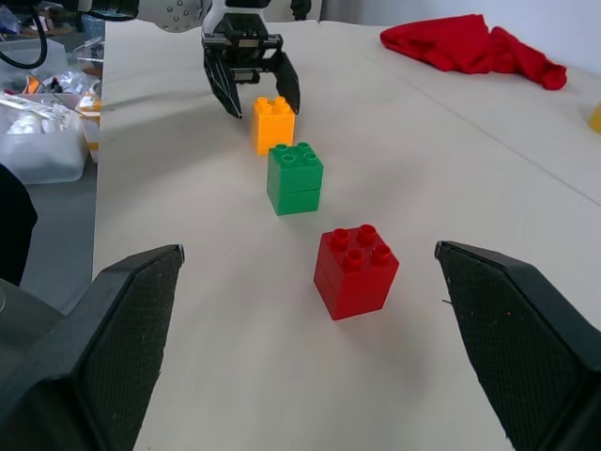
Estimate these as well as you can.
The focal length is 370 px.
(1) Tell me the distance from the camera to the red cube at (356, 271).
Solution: Roughly 18.5 cm from the viewpoint.
